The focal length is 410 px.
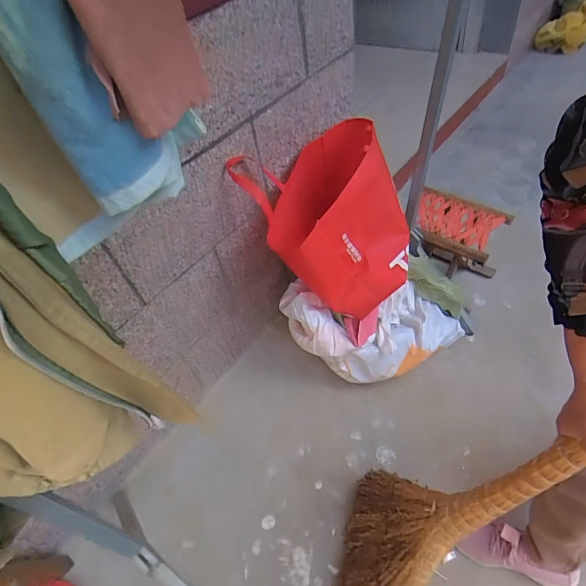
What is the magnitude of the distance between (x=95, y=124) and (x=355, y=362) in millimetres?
834

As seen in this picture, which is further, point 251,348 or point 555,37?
point 555,37

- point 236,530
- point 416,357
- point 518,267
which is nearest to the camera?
point 236,530

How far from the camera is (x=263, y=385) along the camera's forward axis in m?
1.159

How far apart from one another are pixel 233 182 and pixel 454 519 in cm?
76.5

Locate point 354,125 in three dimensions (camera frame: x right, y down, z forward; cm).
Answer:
(15.8, -42.1, 107.0)

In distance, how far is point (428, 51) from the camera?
2327 mm

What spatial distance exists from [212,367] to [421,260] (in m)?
0.643

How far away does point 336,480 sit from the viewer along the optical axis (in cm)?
97.1

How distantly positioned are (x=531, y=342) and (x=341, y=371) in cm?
53.3

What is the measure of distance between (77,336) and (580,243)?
41.1 cm

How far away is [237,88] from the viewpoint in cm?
85.7

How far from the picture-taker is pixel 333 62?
3.441 feet

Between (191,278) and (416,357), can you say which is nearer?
(191,278)

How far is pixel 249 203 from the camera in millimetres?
989

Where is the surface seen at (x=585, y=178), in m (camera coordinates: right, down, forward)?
(0.232, -0.091, 0.322)

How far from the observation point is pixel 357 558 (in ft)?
2.577

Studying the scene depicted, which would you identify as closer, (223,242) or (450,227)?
(223,242)

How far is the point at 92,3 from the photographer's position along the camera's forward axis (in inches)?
10.19

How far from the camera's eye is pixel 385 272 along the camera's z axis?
37.08 inches

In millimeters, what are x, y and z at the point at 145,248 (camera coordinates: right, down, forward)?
(-281, -83, 821)

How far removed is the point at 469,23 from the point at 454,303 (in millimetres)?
1354

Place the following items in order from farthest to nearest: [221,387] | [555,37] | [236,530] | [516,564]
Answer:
[555,37] → [221,387] → [236,530] → [516,564]
